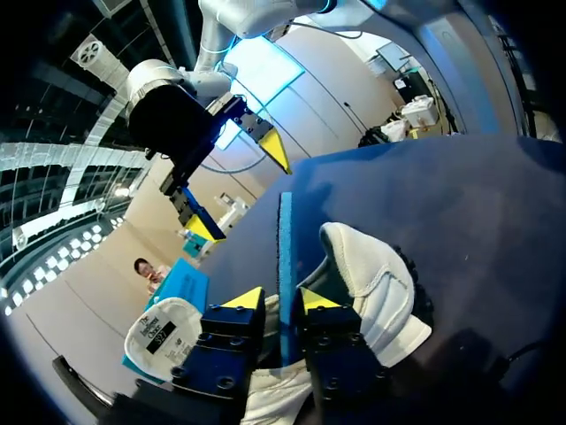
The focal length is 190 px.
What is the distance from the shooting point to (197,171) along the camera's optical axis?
2004 millimetres

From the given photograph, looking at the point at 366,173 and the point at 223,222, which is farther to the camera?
the point at 223,222

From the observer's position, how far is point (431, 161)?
21.8cm

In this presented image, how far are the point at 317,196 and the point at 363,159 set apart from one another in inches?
5.87

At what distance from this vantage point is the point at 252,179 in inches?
84.18

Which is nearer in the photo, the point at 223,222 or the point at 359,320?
the point at 359,320

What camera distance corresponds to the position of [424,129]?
1.470 metres

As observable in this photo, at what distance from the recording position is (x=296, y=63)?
46.91 inches

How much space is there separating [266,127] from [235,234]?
710 mm

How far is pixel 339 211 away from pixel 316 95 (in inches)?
85.78

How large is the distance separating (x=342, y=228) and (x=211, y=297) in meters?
0.532

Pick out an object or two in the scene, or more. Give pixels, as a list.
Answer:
- dark blue-edged insole (285, 238)

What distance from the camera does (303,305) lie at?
0.293ft

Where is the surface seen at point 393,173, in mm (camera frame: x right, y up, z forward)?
(199, 77, 281)

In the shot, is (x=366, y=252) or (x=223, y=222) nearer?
(x=366, y=252)

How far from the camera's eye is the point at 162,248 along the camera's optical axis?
225.0cm

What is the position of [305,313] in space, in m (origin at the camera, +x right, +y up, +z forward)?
(0.012, -0.046, 0.080)

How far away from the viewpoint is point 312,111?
196.8cm
